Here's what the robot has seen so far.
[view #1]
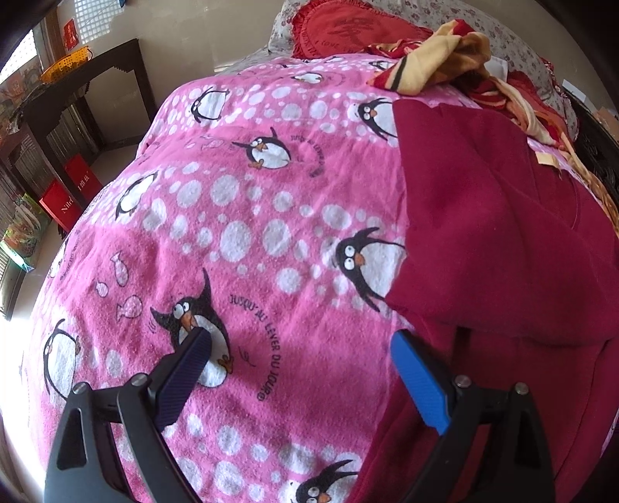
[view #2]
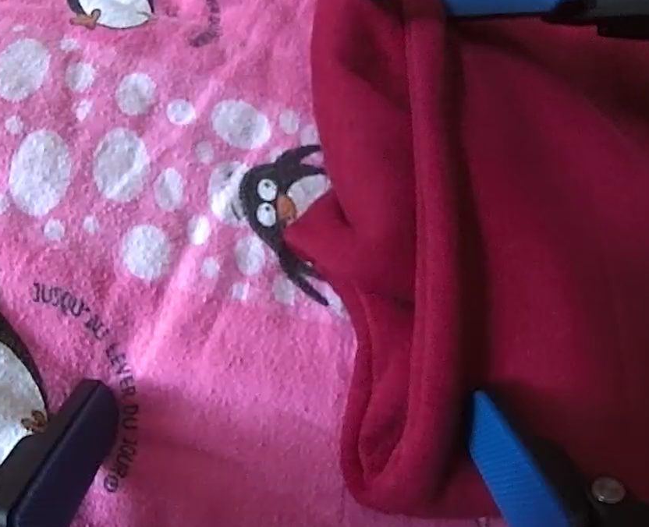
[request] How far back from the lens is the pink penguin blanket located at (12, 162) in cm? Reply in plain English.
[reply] The photo places the pink penguin blanket located at (12, 162) at a depth of 10.9 centimetres.
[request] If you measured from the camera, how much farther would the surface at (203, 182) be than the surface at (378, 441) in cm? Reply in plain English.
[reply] The surface at (203, 182) is more remote from the camera than the surface at (378, 441) by 2.1 centimetres.
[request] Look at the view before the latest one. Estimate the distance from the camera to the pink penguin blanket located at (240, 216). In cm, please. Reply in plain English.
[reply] In camera coordinates, the pink penguin blanket located at (240, 216) has a depth of 13.7 centimetres.
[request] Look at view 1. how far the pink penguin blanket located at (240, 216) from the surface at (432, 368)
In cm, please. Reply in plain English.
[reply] distance from the pink penguin blanket located at (240, 216) to the surface at (432, 368) is roughly 12.7 centimetres
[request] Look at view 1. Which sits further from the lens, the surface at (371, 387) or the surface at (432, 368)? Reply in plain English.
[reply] Between the surface at (432, 368) and the surface at (371, 387), the greater distance from the camera belongs to the surface at (371, 387).
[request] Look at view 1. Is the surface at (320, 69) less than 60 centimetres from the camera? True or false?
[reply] true
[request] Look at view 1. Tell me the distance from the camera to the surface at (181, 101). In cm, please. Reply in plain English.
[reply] The depth of the surface at (181, 101) is 21.7 centimetres.
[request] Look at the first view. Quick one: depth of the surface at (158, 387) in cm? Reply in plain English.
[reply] Along the camera's viewing axis, the surface at (158, 387) is 6.4 centimetres out.
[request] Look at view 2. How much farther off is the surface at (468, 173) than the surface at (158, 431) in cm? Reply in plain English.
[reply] The range offset of the surface at (468, 173) beyond the surface at (158, 431) is 2.7 centimetres.
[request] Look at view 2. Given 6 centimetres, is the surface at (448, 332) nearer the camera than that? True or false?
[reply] false
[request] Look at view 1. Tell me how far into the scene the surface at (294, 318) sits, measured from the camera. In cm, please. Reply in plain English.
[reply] The camera is separated from the surface at (294, 318) by 11.9 centimetres.
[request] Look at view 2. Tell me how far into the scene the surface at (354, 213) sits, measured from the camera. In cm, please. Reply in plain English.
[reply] The camera is separated from the surface at (354, 213) by 12.3 centimetres.
